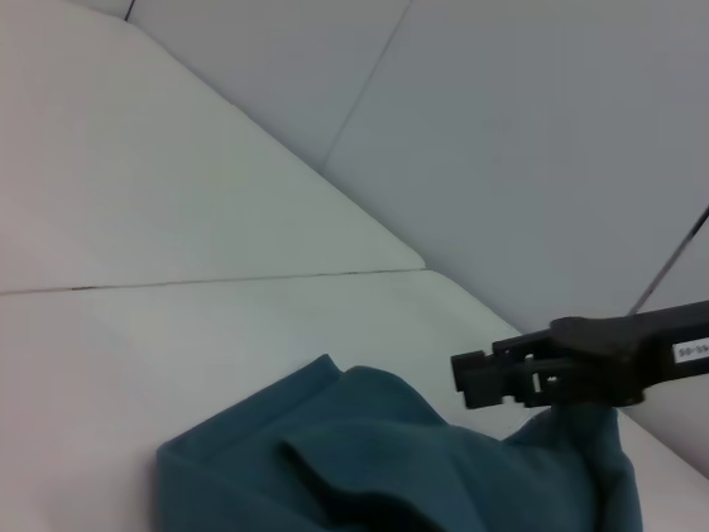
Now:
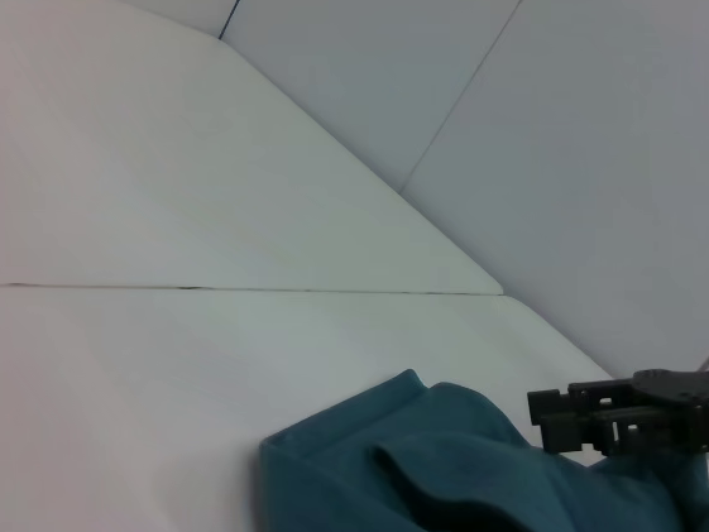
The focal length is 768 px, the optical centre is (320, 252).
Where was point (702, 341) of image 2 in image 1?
[616, 302]
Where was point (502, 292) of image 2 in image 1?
[424, 266]
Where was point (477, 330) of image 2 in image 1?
[397, 307]
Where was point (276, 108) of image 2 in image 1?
[186, 90]
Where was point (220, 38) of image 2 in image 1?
[126, 19]
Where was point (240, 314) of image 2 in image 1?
[141, 312]
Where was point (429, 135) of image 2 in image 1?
[344, 112]
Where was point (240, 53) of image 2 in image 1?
[148, 35]
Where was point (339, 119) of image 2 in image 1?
[253, 99]
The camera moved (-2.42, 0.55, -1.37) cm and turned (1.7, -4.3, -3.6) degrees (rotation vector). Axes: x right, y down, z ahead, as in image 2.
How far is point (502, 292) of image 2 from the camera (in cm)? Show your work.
In image 1: (424, 266)
Lens distortion: small
Without the rotation = (424, 266) rotated by (-1.7, 4.3, 3.6) degrees = (482, 298)
Disparity in x = 482 - 502 = -20 px
Pixels from centre = 482 - 320 = 162 px
Depth = (focal length × move right - pixels from centre × move ahead) / disparity = (768 × (-2.42) - 162 × (-1.37)) / (-20) = (-1858.56 - (-221.94)) / (-20) = -1636.62 / (-20) = 81.8 cm
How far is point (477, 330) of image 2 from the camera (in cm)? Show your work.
In image 1: (397, 307)
Lens distortion: small
Without the rotation = (397, 307) rotated by (-1.7, 4.3, 3.6) degrees = (452, 337)
Disparity in x = 452 - 477 = -25 px
Pixels from centre = 452 - 320 = 132 px
Depth = (focal length × move right - pixels from centre × move ahead) / disparity = (768 × (-2.42) - 132 × (-1.37)) / (-25) = (-1858.56 - (-180.84)) / (-25) = -1677.72 / (-25) = 67.1 cm
